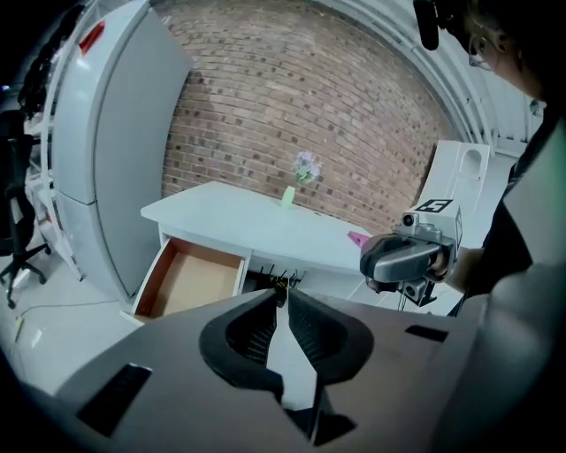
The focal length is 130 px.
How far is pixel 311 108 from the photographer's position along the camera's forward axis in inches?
28.79

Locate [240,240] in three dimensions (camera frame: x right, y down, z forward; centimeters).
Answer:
(-13.0, 4.2, 37.0)

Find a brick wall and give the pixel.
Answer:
[292, 97]

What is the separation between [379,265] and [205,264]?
599mm

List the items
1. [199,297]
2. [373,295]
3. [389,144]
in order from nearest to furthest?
[199,297] → [373,295] → [389,144]

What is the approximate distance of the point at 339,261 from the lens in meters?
0.448

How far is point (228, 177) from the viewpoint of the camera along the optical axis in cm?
87.4

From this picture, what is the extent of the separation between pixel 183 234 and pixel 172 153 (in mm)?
884

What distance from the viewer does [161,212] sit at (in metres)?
0.327

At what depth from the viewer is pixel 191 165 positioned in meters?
0.797

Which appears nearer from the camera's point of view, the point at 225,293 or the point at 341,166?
the point at 225,293

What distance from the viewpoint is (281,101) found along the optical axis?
2.276ft

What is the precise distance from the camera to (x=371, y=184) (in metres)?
1.016

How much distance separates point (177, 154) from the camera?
29.26 inches

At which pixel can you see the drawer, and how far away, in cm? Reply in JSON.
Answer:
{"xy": [187, 280], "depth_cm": 43.9}

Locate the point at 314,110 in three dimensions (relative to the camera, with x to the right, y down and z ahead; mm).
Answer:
(197, -795, 738)

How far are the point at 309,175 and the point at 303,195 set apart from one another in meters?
0.297

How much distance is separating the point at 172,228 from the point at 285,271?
3.296ft

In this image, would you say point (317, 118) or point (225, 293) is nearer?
point (225, 293)
